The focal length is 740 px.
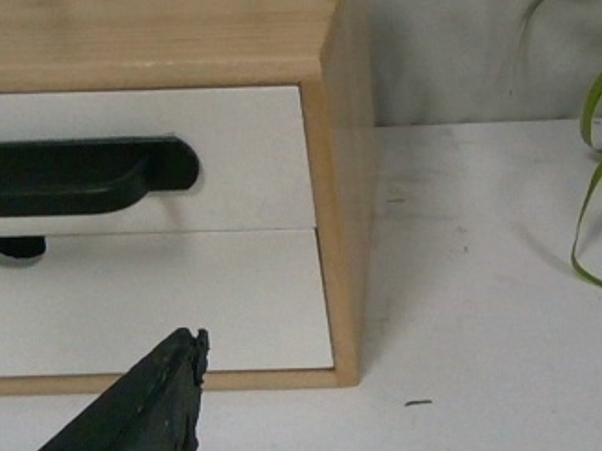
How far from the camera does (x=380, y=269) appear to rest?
1.727 feet

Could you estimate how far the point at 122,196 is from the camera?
33.8cm

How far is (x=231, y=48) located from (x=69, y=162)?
0.296 feet

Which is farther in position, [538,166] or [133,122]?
[538,166]

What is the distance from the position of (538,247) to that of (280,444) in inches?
9.36

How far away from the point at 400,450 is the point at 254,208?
15.2 centimetres

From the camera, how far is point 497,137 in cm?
66.3

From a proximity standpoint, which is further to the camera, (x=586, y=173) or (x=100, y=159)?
(x=586, y=173)

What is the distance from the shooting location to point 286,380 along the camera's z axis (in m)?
0.44

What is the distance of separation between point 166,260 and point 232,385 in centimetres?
9.7

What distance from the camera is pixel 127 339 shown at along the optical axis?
17.02 inches

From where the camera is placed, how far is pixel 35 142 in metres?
0.36

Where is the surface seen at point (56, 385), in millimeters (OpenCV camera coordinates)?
(-141, 93, 464)

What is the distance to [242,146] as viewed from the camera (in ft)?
1.13

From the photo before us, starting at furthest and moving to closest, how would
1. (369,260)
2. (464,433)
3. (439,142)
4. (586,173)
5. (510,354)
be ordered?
1. (439,142)
2. (586,173)
3. (369,260)
4. (510,354)
5. (464,433)

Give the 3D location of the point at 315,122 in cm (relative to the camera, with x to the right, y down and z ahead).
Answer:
(0.7, -4.7, 33.5)

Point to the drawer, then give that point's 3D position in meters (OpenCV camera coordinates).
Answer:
(236, 186), at (-0.030, -0.019, 0.359)

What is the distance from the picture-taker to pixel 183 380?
0.326 ft
